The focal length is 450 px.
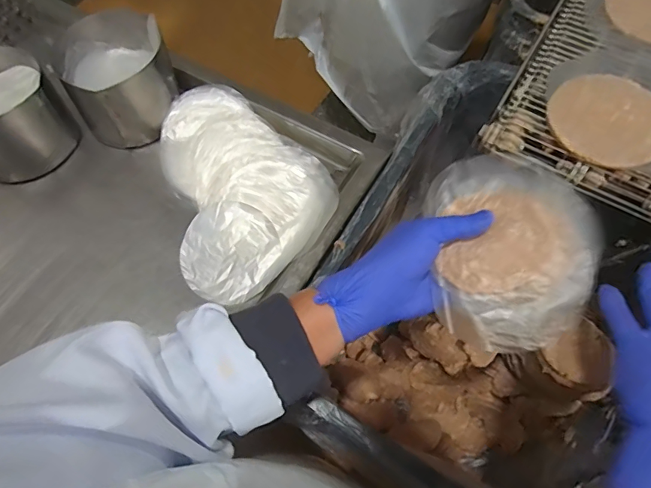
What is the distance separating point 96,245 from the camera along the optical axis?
53.9 centimetres

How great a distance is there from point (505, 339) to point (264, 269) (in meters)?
0.275

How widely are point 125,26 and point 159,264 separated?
358 millimetres

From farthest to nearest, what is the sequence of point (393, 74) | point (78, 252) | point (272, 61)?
point (272, 61) > point (393, 74) > point (78, 252)

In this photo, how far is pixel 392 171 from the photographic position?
1.828 ft

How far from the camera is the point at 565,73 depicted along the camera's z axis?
15.11 inches

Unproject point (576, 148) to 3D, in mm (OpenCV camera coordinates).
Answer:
(190, -73, 358)

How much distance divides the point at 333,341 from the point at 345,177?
287 millimetres

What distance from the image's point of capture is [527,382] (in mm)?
559

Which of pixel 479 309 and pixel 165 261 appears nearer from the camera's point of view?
pixel 479 309

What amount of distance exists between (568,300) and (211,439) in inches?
10.75

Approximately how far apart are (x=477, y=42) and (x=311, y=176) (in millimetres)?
639

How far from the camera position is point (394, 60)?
88.3cm

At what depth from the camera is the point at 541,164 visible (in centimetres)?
36.8

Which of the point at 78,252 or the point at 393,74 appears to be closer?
the point at 78,252

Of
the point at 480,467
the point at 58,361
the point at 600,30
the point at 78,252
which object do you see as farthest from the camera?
the point at 480,467

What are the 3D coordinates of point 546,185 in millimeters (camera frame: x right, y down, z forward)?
(172, -46, 367)

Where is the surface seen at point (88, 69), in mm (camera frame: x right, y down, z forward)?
(-325, -239, 595)

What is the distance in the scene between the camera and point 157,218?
550 millimetres

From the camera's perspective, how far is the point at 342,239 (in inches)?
20.18

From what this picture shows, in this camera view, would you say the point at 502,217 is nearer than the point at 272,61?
Yes

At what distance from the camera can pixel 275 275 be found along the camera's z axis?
51.9 centimetres

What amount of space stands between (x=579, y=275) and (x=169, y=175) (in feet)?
1.489
